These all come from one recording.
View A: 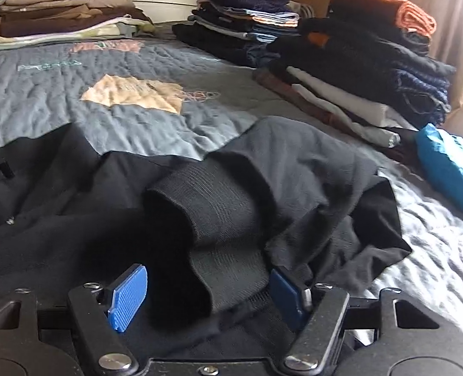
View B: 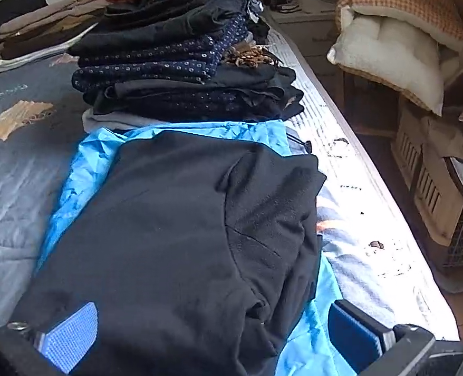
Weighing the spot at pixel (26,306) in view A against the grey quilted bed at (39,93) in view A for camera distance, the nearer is the spot at pixel (26,306) in view A.
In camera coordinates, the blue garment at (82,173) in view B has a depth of 47.8 centimeters.
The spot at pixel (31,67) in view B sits 124.9 centimeters from the camera.
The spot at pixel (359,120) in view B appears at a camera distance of 119.8 centimeters.
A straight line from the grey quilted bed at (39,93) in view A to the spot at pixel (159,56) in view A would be 43.5 centimeters long.
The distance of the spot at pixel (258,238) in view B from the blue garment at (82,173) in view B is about 29.5 centimeters.
